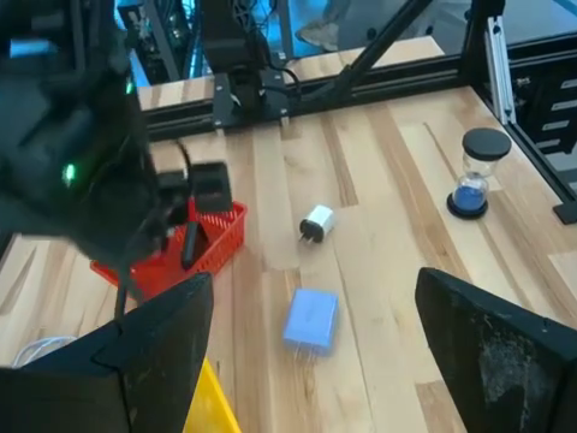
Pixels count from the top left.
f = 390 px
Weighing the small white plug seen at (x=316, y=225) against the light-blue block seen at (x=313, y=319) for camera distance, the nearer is the light-blue block.
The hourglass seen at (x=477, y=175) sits 0.420 m from the camera.
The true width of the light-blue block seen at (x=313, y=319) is 0.047 m.
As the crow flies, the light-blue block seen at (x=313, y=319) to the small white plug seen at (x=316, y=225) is 0.116 m.
